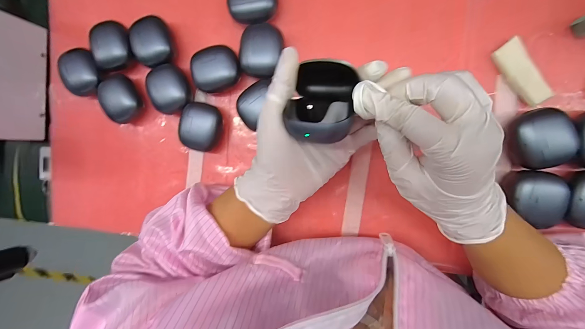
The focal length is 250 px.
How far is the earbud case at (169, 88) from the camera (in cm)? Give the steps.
Endpoints: (157, 66), (179, 111)
Actual size: about 6.1 cm
Size in pixels = sqrt((179 - 157)^2 + (111 - 66)^2) = 50 px
Depth = focal length * actual size / size in pixels = 250 * 6.1 / 50 = 30.5 cm
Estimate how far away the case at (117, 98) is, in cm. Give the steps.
Endpoints: (107, 76), (132, 120)
Actual size: about 6.4 cm
Size in pixels = sqrt((132 - 107)^2 + (120 - 76)^2) = 51 px
Depth = focal length * actual size / size in pixels = 250 * 6.4 / 51 = 31.4 cm
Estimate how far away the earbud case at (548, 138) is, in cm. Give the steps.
Endpoints: (505, 136), (583, 136)
Actual size: about 7.7 cm
Size in pixels = 583 - 505 = 78 px
Depth = focal length * actual size / size in pixels = 250 * 7.7 / 78 = 24.7 cm
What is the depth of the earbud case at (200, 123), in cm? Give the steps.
Endpoints: (201, 102), (201, 151)
Actual size: about 5.9 cm
Size in pixels = 151 - 102 = 49 px
Depth = focal length * actual size / size in pixels = 250 * 5.9 / 49 = 30.1 cm
